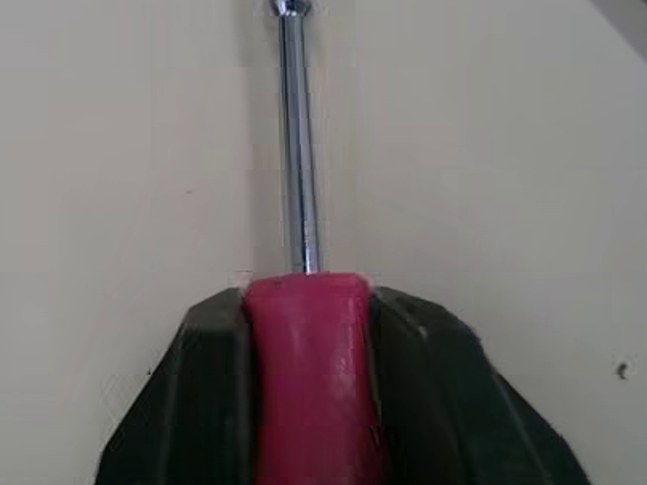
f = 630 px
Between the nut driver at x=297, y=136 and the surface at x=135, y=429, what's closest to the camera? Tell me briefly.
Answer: Going with the surface at x=135, y=429.
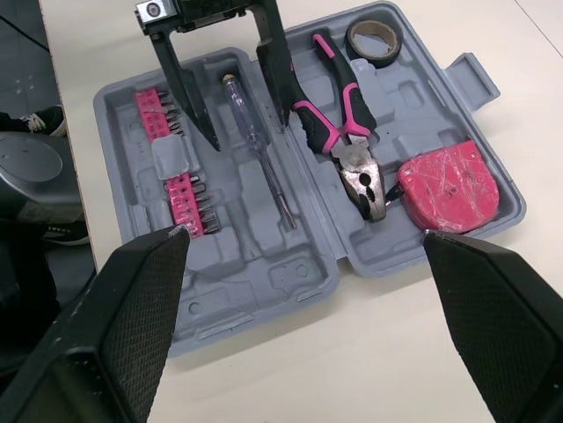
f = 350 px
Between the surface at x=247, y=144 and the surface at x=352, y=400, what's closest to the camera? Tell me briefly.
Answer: Going with the surface at x=352, y=400.
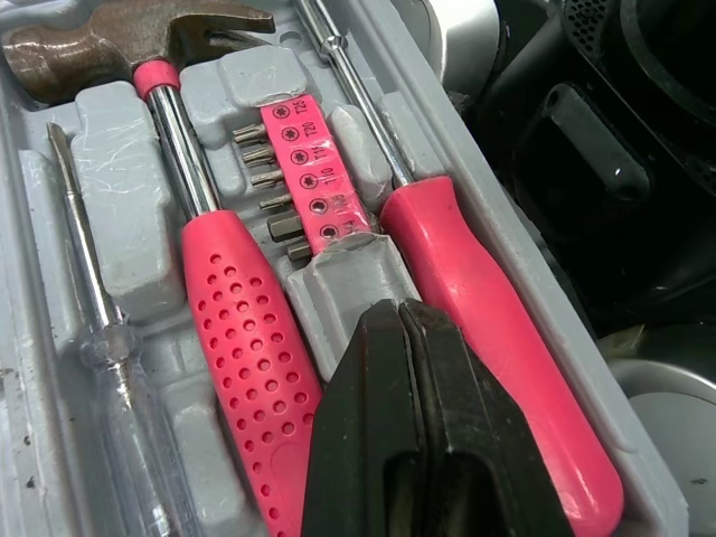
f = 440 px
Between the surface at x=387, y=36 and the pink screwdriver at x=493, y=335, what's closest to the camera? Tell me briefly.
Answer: Going with the pink screwdriver at x=493, y=335.
